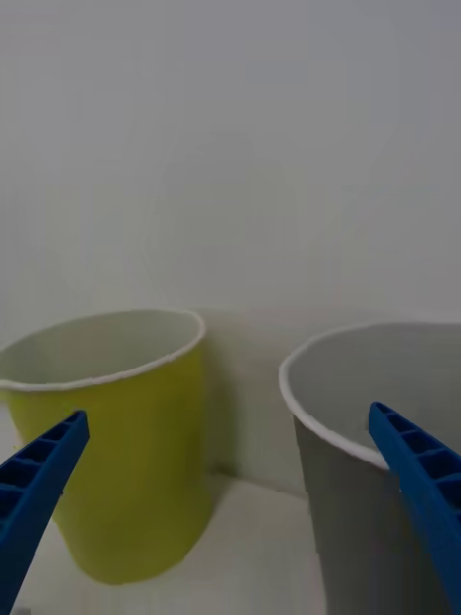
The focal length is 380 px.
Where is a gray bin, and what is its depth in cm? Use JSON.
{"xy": [374, 460], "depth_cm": 16.8}
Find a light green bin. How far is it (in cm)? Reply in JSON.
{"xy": [135, 452], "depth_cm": 31.7}
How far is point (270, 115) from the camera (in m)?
0.334
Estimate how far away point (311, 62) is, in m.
0.305
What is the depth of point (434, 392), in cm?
31.7
